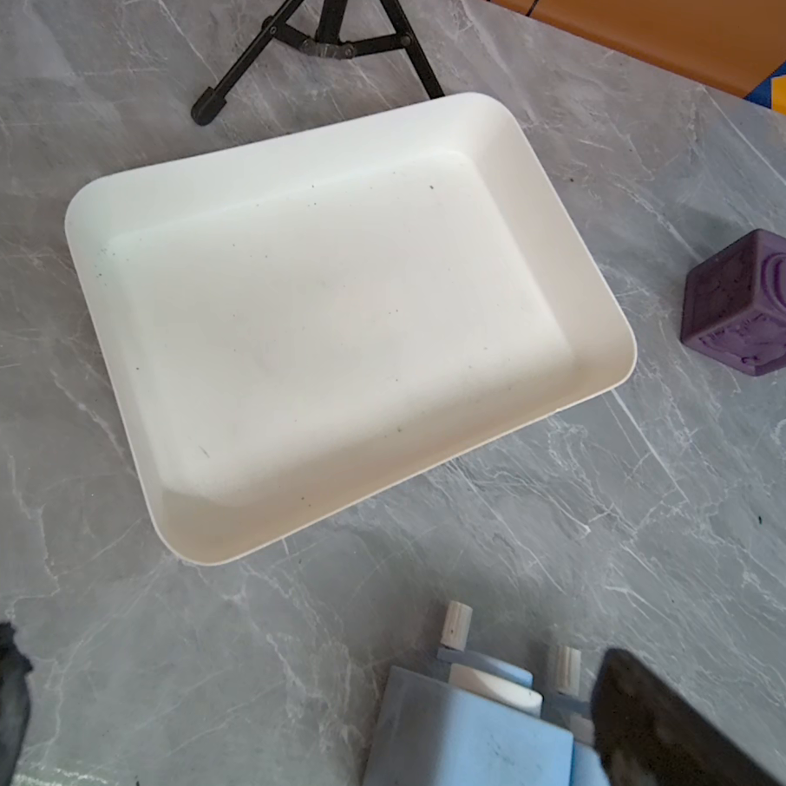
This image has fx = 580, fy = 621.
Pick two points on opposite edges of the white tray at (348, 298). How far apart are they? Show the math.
Physical size ≈ 18.8 cm
Opposite edges: (262, 141), (414, 474)
Size in the image = √((414 - 262)² + (474 - 141)²) = 366 px
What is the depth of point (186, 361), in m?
0.309
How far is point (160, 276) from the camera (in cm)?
32.2
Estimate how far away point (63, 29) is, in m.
0.366
